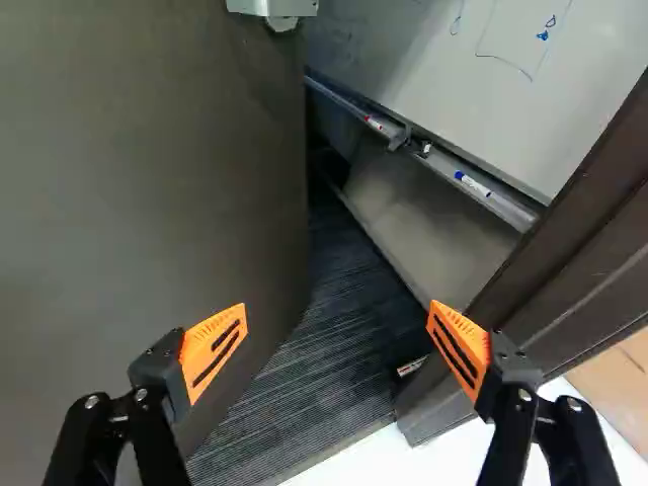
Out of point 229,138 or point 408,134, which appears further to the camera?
point 408,134

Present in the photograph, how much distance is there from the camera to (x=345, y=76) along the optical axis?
116.9cm

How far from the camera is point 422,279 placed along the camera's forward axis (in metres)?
1.167

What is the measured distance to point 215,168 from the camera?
0.421 meters

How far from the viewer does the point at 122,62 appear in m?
0.262

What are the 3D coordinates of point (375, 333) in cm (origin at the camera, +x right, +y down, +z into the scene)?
(18.4, 36.0, 106.9)

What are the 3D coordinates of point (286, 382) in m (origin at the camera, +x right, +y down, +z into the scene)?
(-0.181, 0.493, 0.914)

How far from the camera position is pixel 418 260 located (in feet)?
3.856

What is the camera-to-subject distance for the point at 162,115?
321mm

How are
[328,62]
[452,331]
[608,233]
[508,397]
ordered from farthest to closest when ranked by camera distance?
[328,62], [608,233], [452,331], [508,397]

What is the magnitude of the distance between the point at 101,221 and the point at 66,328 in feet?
0.511

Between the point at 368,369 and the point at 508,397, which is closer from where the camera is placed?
the point at 508,397

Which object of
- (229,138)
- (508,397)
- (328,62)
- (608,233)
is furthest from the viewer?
(328,62)

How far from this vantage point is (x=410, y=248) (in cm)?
120.9

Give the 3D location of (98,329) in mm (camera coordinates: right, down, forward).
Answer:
(-351, 115, 353)

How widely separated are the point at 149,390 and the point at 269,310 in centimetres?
72.5

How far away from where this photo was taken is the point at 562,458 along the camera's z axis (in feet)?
0.303

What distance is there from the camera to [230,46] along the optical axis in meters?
0.357

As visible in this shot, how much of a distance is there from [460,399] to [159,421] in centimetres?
59.4

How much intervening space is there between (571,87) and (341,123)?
164.4cm

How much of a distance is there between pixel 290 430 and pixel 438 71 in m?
1.238

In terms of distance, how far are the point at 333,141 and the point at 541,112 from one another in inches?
69.04

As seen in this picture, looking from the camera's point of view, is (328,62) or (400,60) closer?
(400,60)
